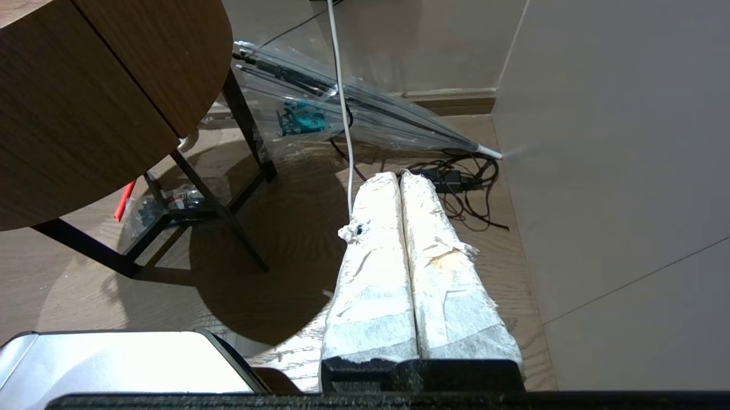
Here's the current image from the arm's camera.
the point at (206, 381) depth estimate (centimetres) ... 44.0
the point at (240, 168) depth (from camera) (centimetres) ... 90.4
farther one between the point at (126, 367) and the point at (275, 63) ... point at (275, 63)
